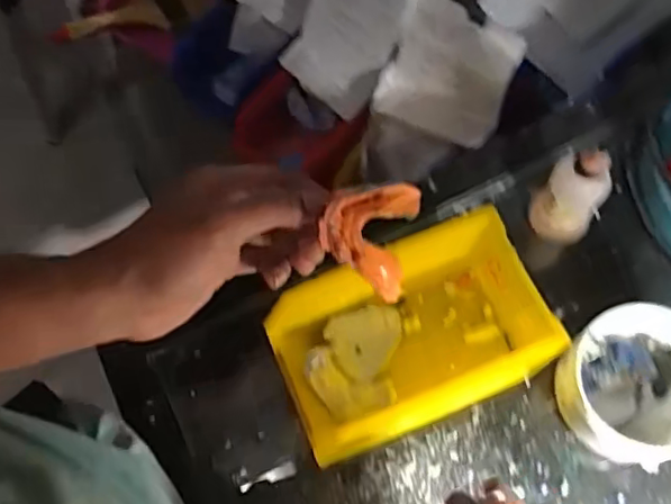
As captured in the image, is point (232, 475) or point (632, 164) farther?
point (632, 164)

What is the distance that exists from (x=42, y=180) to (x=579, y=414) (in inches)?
56.10

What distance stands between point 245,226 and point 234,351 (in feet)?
0.577

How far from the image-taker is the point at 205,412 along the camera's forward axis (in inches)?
19.21

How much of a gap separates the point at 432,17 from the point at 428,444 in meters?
0.362

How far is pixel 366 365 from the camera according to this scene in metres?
0.488

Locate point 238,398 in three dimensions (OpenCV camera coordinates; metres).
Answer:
(-0.070, 0.107, 0.492)

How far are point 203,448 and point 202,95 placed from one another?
50.8cm

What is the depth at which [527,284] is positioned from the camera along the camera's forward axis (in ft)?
1.489

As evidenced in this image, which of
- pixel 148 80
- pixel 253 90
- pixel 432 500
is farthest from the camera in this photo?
pixel 148 80

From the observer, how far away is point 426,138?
0.634 m

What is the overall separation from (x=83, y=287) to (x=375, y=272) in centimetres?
15.3

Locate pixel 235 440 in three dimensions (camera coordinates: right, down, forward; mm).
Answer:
(-70, 132, 477)

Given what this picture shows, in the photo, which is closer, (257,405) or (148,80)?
(257,405)

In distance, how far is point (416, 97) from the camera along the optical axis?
62.1 cm

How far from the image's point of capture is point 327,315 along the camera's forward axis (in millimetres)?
475

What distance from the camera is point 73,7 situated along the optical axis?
895 mm

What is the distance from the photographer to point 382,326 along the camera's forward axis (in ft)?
1.593

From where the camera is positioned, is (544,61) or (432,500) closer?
(432,500)

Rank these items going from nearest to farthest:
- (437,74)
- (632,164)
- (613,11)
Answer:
(632,164)
(437,74)
(613,11)

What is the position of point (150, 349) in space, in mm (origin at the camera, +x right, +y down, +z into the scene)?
(-138, 73, 506)

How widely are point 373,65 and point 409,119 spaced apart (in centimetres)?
6.6

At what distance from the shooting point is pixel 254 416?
48.5 centimetres
